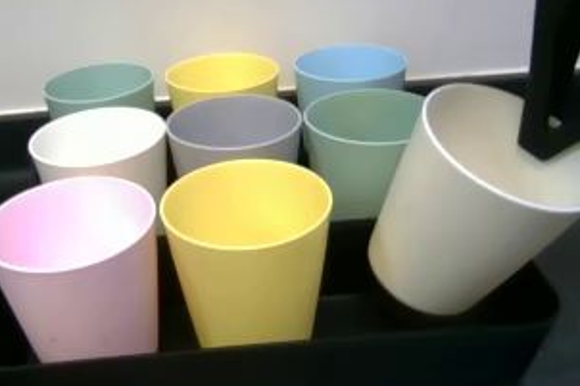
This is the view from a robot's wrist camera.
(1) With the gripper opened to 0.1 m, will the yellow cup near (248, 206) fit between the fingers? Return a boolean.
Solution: true
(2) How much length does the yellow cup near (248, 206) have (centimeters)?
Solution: 8.7 cm
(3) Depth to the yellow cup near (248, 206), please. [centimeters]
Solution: 30.3 cm
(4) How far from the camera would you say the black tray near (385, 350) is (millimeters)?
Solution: 267 mm
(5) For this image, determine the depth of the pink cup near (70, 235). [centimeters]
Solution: 30.1 cm
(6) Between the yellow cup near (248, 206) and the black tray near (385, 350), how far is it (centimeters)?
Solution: 9.3 cm
